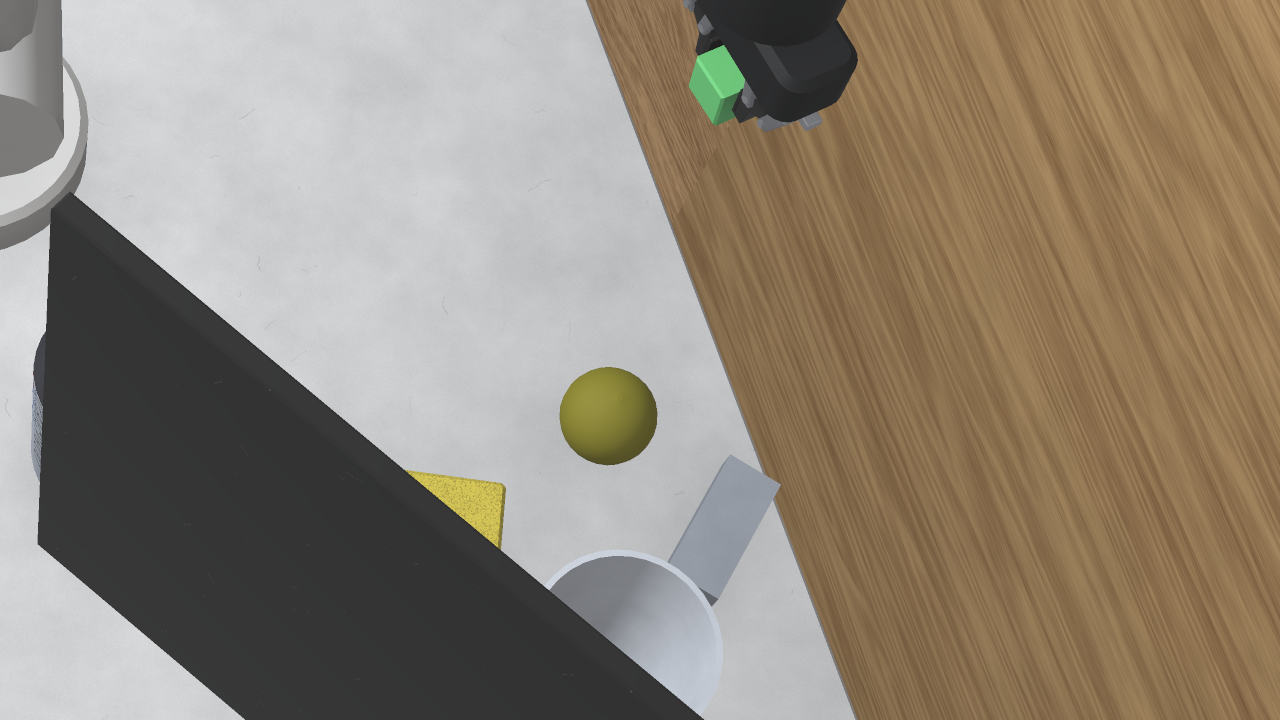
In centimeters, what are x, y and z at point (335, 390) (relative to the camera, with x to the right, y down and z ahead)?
(-15.2, 1.5, 121.8)

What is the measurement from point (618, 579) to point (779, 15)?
0.268 meters

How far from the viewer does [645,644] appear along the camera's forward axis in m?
1.163

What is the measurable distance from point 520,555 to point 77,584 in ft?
0.701

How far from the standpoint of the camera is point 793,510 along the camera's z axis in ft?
7.096

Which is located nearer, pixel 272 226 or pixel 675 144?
pixel 272 226

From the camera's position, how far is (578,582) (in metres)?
1.119

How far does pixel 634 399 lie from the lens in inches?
47.31

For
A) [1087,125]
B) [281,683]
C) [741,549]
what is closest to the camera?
[281,683]

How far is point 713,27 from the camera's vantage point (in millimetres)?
1173

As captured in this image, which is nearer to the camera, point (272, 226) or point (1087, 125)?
point (272, 226)

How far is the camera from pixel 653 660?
3.815 ft

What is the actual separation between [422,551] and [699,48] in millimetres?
563

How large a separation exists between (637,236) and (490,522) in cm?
19.8

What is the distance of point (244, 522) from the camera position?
2.656 feet

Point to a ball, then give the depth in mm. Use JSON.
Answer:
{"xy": [608, 416], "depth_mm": 1196}

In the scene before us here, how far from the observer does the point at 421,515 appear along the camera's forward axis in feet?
2.309

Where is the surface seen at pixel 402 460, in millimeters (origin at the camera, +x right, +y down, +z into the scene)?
(-118, 50, 1212)
